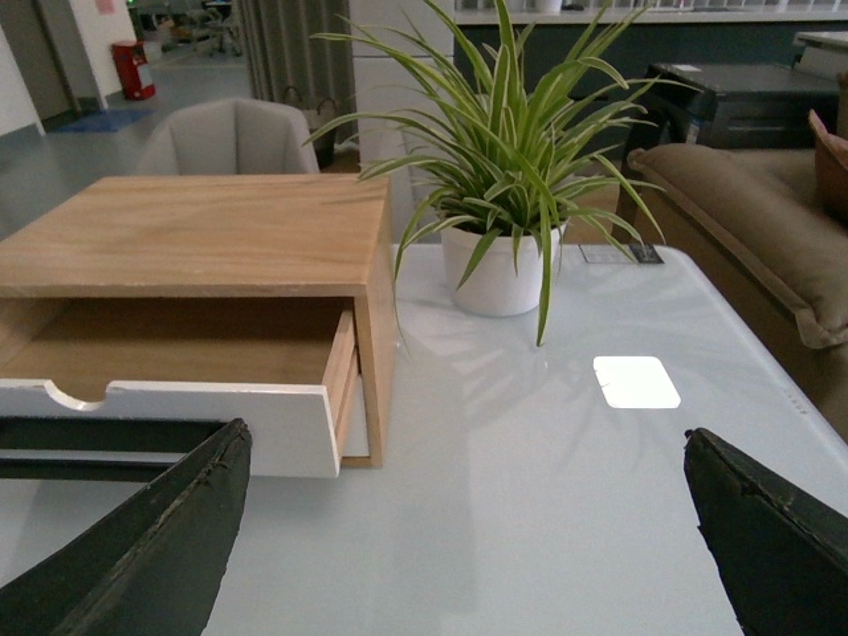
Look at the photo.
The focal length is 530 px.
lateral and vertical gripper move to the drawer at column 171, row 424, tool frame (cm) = 16.9 to the left, 15.2 down
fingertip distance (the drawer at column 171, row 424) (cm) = 29.0
